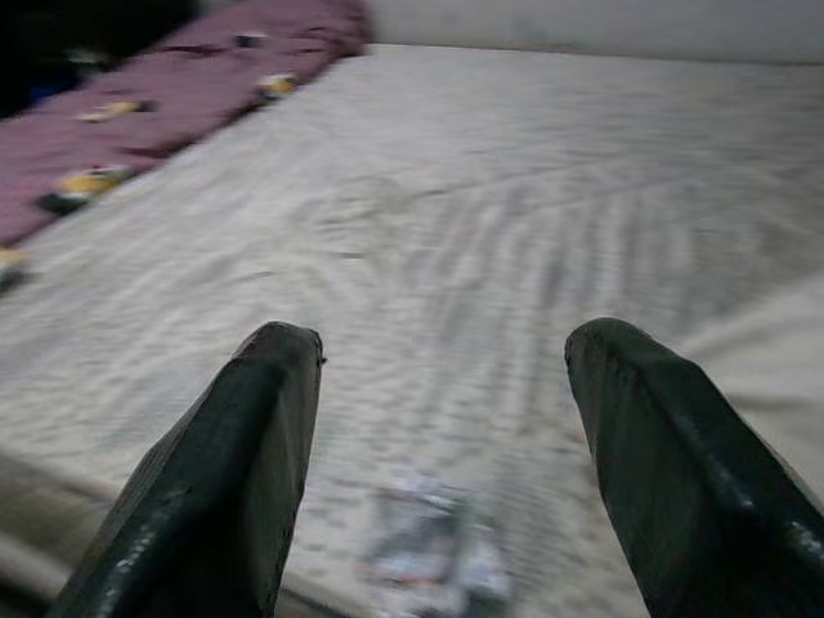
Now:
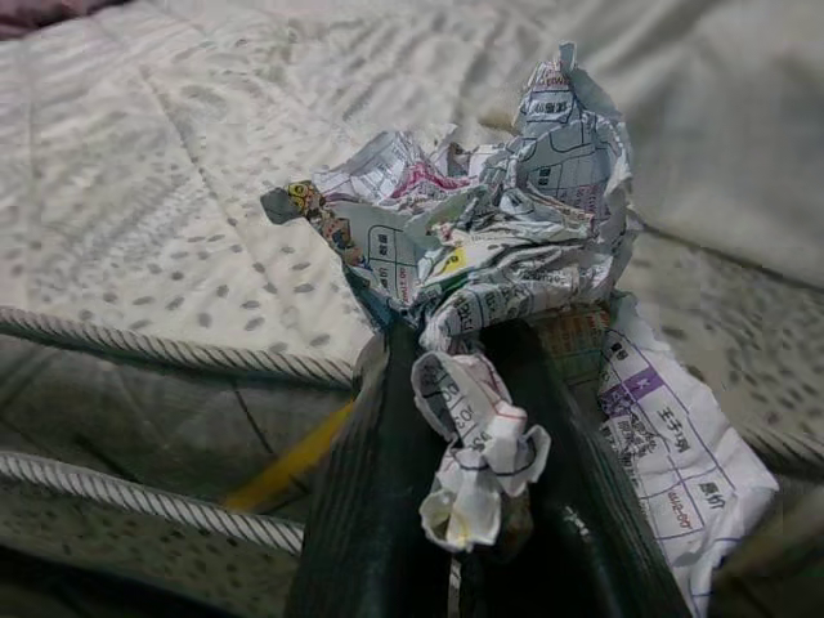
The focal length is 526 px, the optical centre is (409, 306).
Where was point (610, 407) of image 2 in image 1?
out of view
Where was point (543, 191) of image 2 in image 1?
out of view
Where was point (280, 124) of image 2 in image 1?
[393, 340]
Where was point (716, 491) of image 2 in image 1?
out of view
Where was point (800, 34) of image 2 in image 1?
[796, 469]
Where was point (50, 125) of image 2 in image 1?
[209, 312]
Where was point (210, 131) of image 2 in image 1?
[338, 343]
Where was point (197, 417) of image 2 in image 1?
out of view
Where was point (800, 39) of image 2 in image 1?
[796, 473]
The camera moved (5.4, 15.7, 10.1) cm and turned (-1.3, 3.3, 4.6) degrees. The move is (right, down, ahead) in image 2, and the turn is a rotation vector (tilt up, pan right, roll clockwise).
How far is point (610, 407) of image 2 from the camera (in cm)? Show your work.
In image 1: out of view, so can't triangulate
Depth ≈ 10.0 cm
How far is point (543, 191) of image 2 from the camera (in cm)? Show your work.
In image 1: out of view, so can't triangulate
Depth ≈ 10.4 cm
